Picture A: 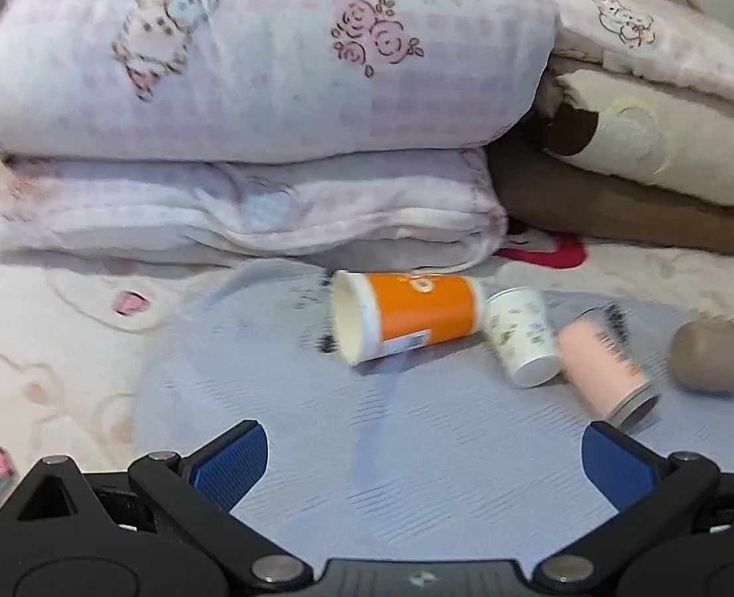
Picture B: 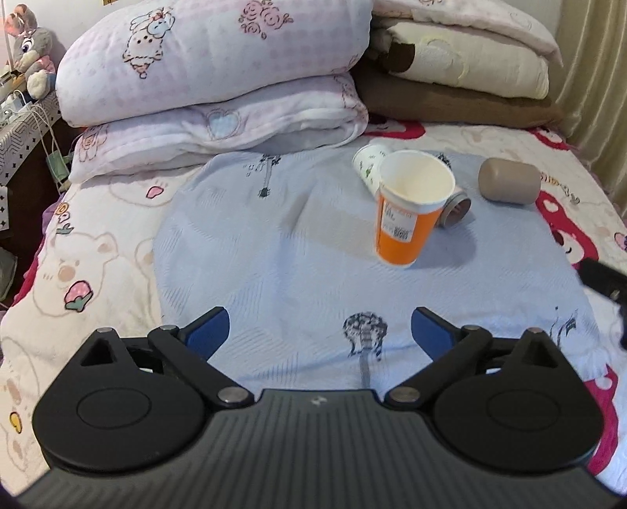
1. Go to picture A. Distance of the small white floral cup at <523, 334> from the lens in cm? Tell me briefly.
45 centimeters, roughly.
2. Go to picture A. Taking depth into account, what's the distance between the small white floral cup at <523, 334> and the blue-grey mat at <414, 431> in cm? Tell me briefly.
Roughly 14 centimeters.
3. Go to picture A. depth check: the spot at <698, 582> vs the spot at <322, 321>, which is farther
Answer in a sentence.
I think the spot at <322, 321>.
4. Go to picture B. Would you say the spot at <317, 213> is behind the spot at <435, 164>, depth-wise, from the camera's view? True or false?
True
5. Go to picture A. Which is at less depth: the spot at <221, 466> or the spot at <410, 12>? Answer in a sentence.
The spot at <221, 466> is nearer.
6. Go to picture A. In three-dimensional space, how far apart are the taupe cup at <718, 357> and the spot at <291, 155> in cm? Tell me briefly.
51 centimeters or so.
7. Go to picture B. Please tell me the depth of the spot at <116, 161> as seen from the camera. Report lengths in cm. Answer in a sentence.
It's 47 centimeters away.
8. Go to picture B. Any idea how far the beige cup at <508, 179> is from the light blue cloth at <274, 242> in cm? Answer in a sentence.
That's roughly 40 centimeters.
